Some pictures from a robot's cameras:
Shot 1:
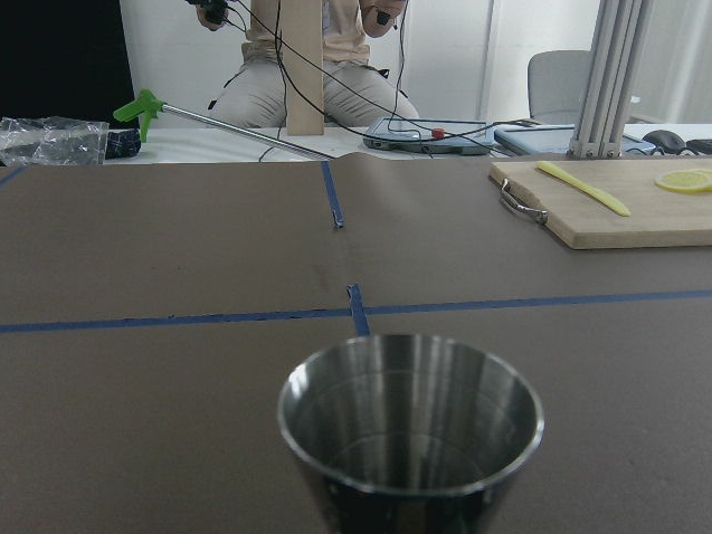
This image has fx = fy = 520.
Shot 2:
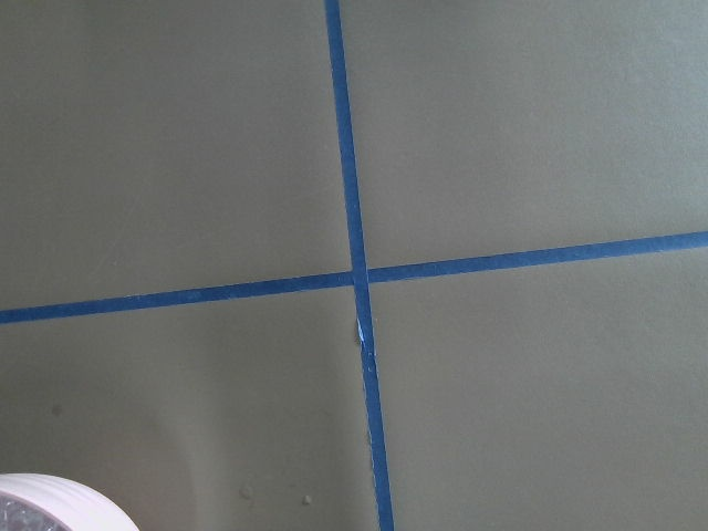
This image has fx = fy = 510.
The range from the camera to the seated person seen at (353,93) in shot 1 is 157.9 centimetres.
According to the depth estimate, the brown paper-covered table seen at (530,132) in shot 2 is 35.4 centimetres from the camera.
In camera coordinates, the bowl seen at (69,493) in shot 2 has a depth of 29.6 centimetres.
